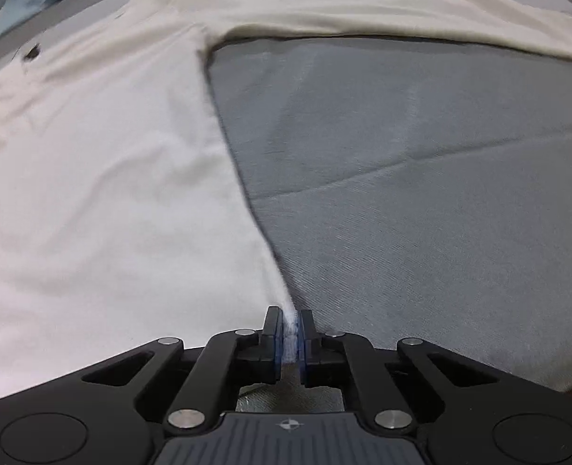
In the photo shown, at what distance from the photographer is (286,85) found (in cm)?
28.4

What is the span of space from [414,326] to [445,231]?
0.214 feet

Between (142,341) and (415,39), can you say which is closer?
(142,341)

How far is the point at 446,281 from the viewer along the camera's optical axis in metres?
0.196

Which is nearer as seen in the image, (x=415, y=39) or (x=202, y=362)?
(x=202, y=362)

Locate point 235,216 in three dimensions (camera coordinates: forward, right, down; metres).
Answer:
(0.230, -0.033, -0.010)

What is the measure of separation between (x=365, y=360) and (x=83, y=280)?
8.79 inches

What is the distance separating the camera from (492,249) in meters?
0.199

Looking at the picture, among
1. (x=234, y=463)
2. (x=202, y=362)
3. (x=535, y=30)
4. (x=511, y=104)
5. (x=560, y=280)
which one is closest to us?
(x=234, y=463)

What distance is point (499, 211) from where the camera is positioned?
0.210m

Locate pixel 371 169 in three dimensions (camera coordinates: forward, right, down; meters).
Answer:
(0.236, 0.059, -0.043)

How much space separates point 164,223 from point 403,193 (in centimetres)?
16.4

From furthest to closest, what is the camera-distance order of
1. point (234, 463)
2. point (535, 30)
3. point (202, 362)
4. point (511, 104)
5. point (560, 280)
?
point (535, 30), point (511, 104), point (560, 280), point (202, 362), point (234, 463)

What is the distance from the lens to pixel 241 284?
209mm

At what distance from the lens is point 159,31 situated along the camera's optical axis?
350 millimetres

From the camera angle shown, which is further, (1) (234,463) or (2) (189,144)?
(2) (189,144)

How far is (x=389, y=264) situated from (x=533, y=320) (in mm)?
103

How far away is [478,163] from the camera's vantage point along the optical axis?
8.96 inches

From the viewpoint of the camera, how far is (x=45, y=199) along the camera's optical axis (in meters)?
0.270

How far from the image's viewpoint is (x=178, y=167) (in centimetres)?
25.6

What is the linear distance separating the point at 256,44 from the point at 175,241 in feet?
0.715

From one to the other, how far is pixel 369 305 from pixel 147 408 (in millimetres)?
153

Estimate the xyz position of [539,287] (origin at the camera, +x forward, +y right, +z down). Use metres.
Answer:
(0.183, 0.164, 0.035)
